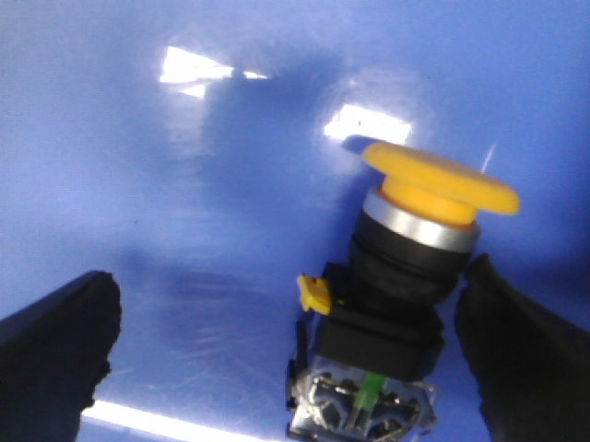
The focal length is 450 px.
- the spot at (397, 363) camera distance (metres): 0.111
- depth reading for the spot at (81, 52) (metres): 0.127
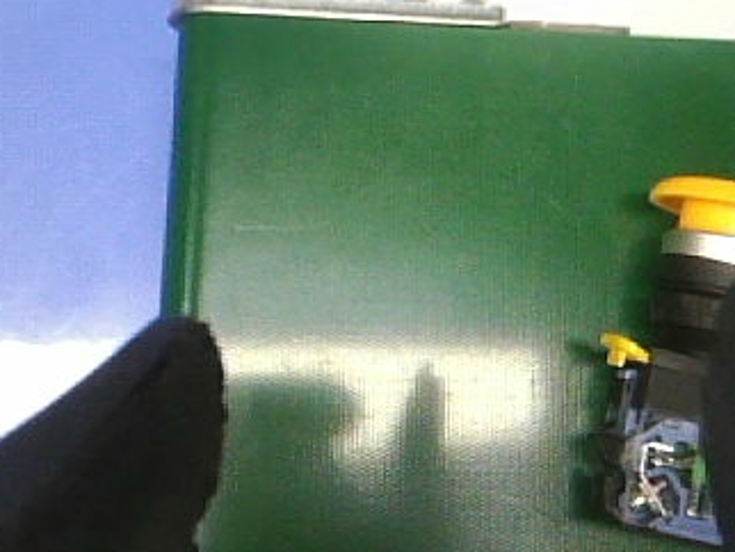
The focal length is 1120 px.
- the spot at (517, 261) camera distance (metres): 0.264
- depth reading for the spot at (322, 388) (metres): 0.259
